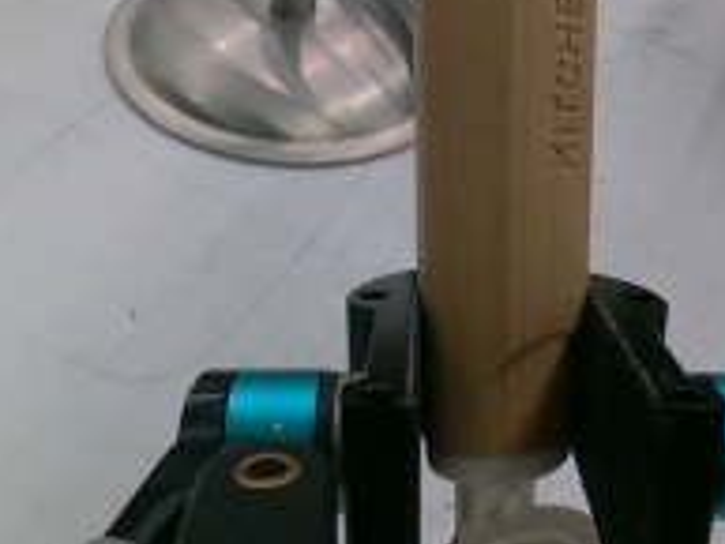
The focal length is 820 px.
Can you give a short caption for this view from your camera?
A robot gripper holds a wooden utensil handle near a shiny round metal object on a white surface.
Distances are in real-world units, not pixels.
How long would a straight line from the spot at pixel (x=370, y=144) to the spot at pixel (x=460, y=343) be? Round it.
~0.22 meters
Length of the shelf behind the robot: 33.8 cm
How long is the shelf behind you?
The shelf behind me is 33.8 cm long.
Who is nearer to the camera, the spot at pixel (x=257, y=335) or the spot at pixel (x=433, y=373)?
the spot at pixel (x=433, y=373)
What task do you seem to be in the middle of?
Holding a kitchen utensil
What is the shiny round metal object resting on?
It is resting on a white surface.
